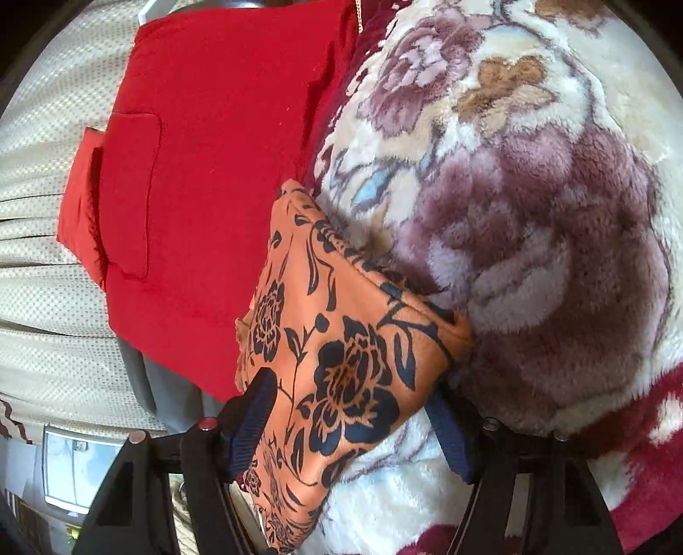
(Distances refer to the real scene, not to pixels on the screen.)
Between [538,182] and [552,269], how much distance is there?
0.029m

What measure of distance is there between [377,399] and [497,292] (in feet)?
0.189

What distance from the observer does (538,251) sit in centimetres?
6.6

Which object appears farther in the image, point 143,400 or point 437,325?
point 143,400

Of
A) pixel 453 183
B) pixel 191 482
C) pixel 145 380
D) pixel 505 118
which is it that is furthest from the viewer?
pixel 145 380

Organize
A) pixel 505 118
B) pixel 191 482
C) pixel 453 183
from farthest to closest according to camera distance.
1. pixel 453 183
2. pixel 505 118
3. pixel 191 482

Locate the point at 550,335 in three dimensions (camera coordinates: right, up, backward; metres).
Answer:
(0.062, -0.011, -0.062)

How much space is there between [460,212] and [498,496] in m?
0.096

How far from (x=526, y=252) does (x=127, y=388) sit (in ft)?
4.845

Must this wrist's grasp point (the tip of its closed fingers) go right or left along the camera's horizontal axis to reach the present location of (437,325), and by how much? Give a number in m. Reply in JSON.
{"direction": "right", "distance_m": 0.029}

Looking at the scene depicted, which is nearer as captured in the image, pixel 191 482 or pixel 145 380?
pixel 191 482

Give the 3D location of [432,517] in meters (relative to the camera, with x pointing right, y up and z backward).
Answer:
(0.040, -0.102, -0.086)

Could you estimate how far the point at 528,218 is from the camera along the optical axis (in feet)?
0.223

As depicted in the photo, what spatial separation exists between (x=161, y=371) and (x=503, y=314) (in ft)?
3.525

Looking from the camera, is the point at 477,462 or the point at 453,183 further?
the point at 453,183

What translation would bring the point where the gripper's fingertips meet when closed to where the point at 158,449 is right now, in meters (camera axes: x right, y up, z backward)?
(-0.061, -0.012, 0.071)

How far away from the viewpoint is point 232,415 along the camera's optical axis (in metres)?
0.078

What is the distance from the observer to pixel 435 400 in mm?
90

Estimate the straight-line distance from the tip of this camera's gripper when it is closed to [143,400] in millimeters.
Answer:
1246

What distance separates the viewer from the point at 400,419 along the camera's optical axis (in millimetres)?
89

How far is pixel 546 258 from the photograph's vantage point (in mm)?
64

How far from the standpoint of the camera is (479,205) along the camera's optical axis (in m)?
0.085

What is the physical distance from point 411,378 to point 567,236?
6.9cm

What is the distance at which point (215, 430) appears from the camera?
6.8 centimetres

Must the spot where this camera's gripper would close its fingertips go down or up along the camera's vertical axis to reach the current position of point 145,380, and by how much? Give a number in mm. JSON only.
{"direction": "down", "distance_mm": 302}

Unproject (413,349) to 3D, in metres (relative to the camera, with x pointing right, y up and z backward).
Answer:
(0.022, -0.017, -0.084)

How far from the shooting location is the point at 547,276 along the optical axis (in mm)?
63
